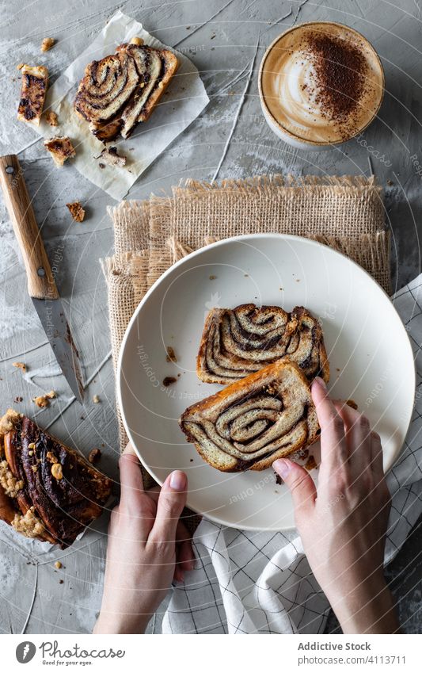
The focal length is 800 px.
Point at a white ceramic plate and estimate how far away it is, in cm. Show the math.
Pixel: (257, 281)
Endpoints: (127, 429), (385, 296)
Size in pixels = sqrt((385 - 127)^2 + (429 - 296)^2) = 290 px
Real size: about 23.1 cm
Depth = focal length * real size / size in pixels = 800 * 23.1 / 290 = 63.7 cm
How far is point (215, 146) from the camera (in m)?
0.678
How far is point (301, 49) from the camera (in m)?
0.634
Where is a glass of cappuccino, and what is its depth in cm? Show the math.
Pixel: (321, 85)
Endpoints: (283, 139), (357, 32)
Size in pixels = sqrt((357 - 283)^2 + (139 - 32)^2) = 130 px
Real size: about 10.2 cm
Depth = focal length * real size / size in pixels = 800 * 10.2 / 130 = 62.8 cm
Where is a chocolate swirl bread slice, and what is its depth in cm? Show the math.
Pixel: (253, 420)
Endpoints: (191, 442), (310, 396)
Size in pixels = sqrt((310 - 191)^2 + (442 - 396)^2) = 128 px
Real size: about 10.0 cm
Depth = focal length * real size / size in pixels = 800 * 10.0 / 128 = 62.5 cm
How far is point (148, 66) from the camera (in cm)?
65.8
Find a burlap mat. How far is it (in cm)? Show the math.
Pixel: (237, 216)
Endpoints: (102, 261), (380, 199)
Size in pixels = sqrt((380 - 102)^2 + (261 - 199)^2) = 285 px
Real size: about 23.1 cm
Depth = focal length * real size / size in pixels = 800 * 23.1 / 285 = 64.8 cm
